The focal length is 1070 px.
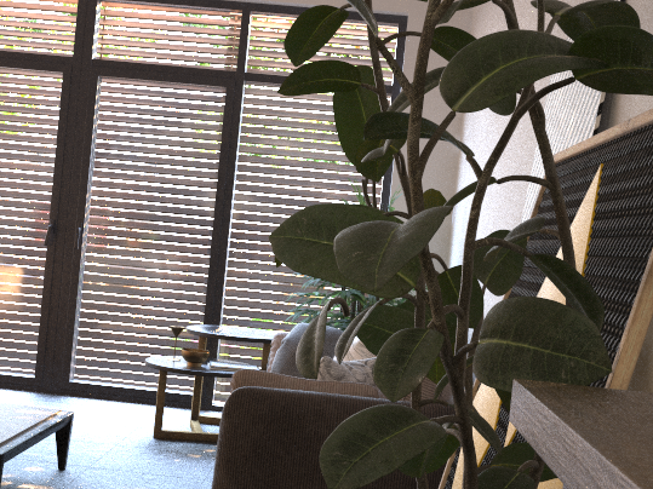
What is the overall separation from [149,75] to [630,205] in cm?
595

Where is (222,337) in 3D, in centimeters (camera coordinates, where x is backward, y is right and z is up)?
(-673, -66, -58)

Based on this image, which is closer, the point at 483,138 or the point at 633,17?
the point at 633,17

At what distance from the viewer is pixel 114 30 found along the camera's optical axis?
771 centimetres

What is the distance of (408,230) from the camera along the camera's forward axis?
3.03 feet

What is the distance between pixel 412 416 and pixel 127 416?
6.11 m

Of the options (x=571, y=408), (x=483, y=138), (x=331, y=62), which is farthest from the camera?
(x=483, y=138)

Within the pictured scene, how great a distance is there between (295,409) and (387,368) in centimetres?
305

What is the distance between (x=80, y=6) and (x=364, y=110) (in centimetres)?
593

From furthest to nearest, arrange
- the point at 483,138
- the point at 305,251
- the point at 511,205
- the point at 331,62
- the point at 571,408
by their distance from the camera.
the point at 483,138, the point at 511,205, the point at 331,62, the point at 305,251, the point at 571,408

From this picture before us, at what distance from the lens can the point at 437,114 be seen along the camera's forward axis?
7.46 metres

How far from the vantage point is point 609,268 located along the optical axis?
208 cm

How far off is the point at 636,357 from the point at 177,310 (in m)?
6.14

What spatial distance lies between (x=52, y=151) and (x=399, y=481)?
4.55 meters

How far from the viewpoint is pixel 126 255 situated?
7.70 m

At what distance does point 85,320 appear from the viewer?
771 centimetres

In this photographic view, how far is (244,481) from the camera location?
162 inches

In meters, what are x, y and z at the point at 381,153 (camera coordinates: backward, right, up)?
(-1.60, 0.08, 0.14)

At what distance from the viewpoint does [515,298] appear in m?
1.07

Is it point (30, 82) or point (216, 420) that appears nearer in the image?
point (216, 420)

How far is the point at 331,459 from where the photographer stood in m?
1.09

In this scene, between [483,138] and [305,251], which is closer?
[305,251]

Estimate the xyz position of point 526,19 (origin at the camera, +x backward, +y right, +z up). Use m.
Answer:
(-4.66, 0.86, 0.97)
